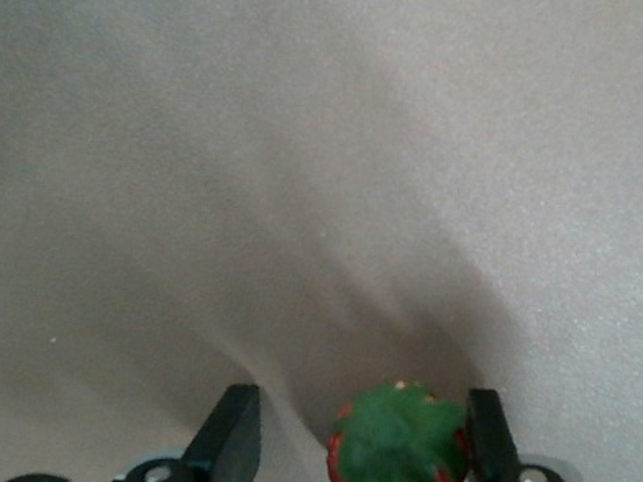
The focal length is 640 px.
How far away does the small red strawberry at column 397, row 464 sit from the point where this was shot? (Unit: metres) Leave out the unit.
0.134
distance from camera to the surface at column 23, row 335? (Unit: metres) Leave out the unit.
0.160
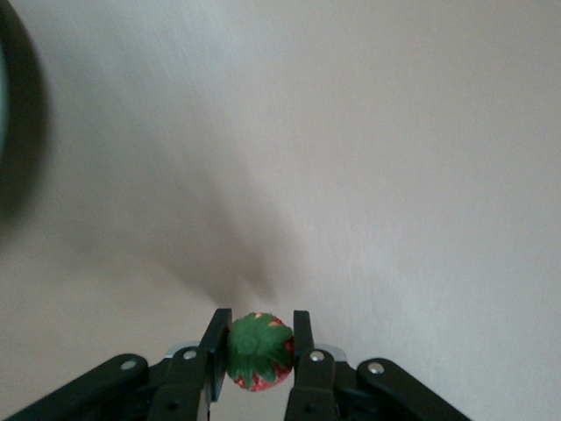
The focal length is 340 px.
How far away does the small red strawberry at column 259, row 353 sit from the point where this was shot? (Unit: metres) Leave out the unit.
0.129
distance from camera to the surface at column 543, row 396? (Unit: metres) Leave out the unit.
0.210
